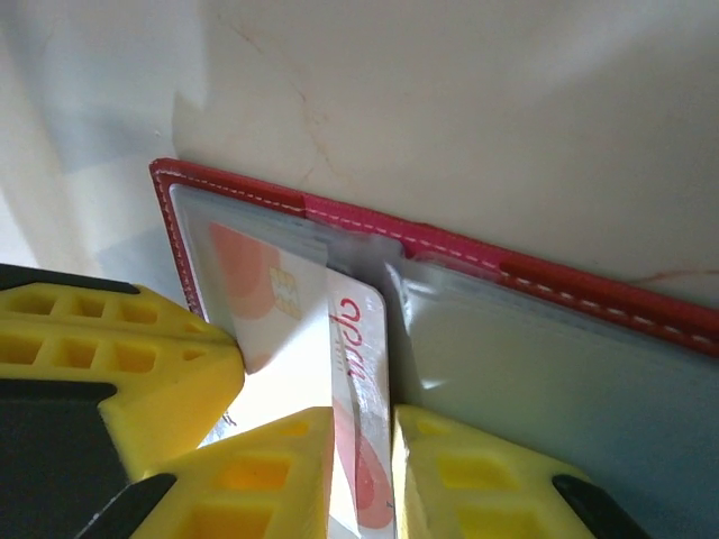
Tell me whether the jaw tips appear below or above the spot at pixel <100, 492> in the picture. above
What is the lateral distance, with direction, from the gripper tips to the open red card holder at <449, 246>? right by 13mm
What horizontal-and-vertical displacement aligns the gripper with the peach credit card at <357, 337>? left by 1mm, up by 23mm
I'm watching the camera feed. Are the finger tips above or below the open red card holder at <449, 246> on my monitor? below
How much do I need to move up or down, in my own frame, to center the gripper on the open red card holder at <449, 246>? up by 44mm
